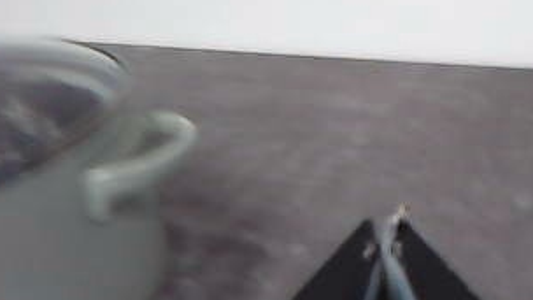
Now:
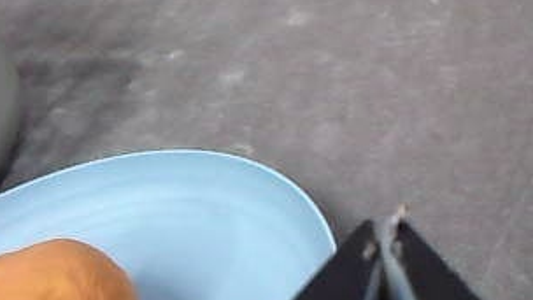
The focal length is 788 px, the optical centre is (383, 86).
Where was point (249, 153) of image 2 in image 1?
out of view
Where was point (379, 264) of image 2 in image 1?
on the gripper
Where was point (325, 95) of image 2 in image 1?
out of view
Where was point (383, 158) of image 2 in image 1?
out of view
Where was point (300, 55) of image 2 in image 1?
hidden
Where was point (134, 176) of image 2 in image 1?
out of view
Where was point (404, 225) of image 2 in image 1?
on the gripper
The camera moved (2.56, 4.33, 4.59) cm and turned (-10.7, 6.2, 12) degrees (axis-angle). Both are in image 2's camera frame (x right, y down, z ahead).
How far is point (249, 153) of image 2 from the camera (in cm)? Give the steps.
In image 1: out of view, so can't triangulate
Depth by eye ≈ 37.3 cm
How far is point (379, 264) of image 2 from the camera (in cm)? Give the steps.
In image 1: it moves with the camera, so can't triangulate
Depth by eye ≈ 11.2 cm
